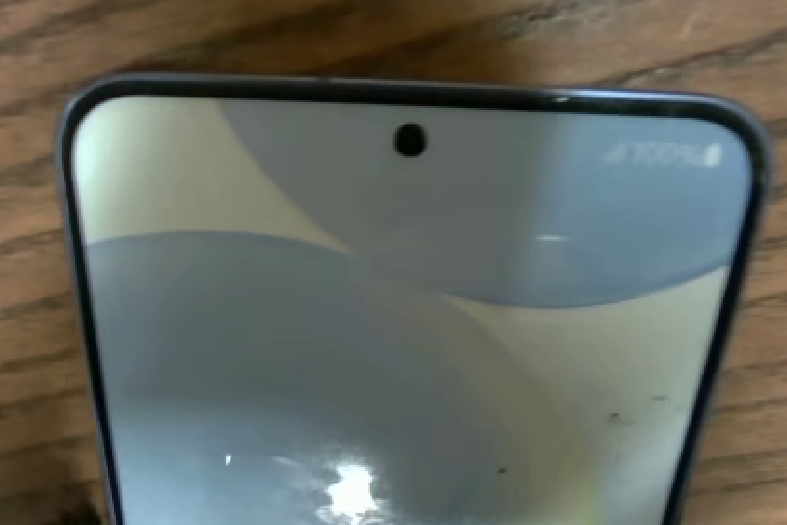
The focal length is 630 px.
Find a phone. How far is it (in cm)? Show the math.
Location: (407, 271)
Edges: (91, 379), (712, 379)
Size in the image = 712 - 91 = 621 px
Real size ≈ 8.0 cm
Distance = focal length * real size / size in the image = 630 * 8.0 / 621 = 8.1 cm
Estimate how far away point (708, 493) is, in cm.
9.0
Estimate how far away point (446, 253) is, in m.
0.073
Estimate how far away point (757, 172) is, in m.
0.070
